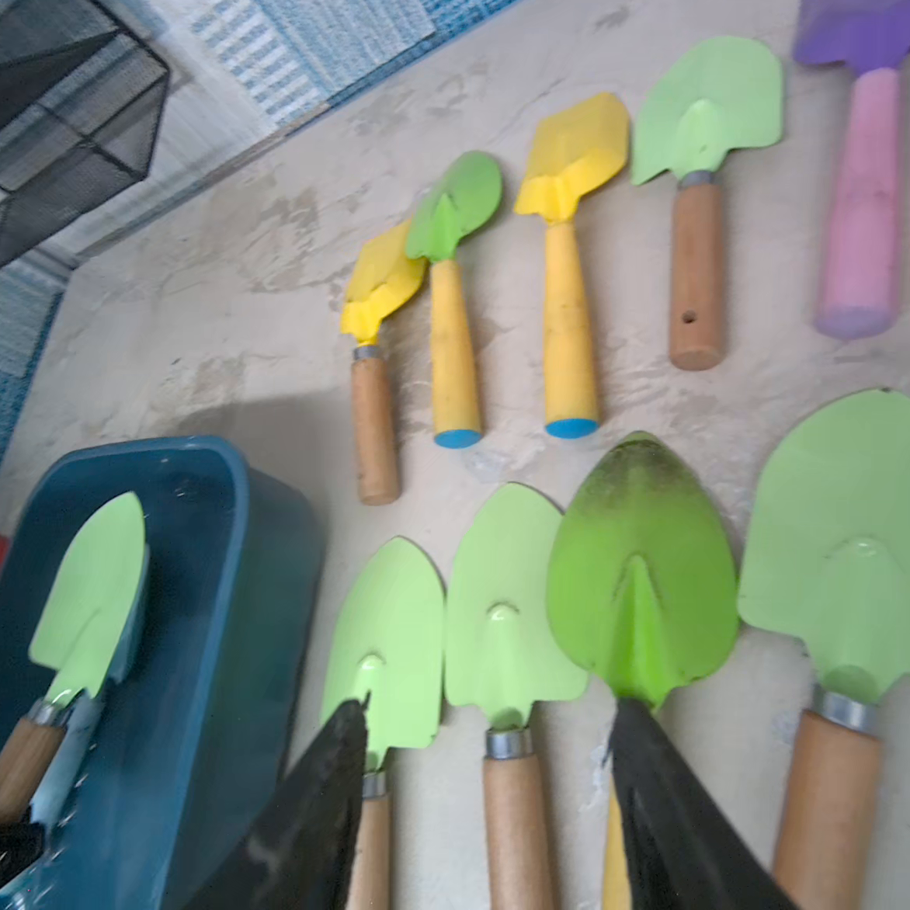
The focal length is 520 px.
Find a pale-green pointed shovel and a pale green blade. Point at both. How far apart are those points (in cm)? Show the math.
Pale-green pointed shovel: pixel (511, 668), depth ≈ 22.3 cm
Pale green blade: pixel (873, 565), depth ≈ 17.3 cm
Offset across the image ≈ 12.9 cm
Depth offset = 22.3 - 17.3 = 5.0 cm
Straight-line distance = sqrt(offset across the image^2 + depth offset^2) = sqrt(12.9^2 + 5.0^2) = 13.8 cm
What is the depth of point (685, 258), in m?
0.233
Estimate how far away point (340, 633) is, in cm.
28.1
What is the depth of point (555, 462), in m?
0.260
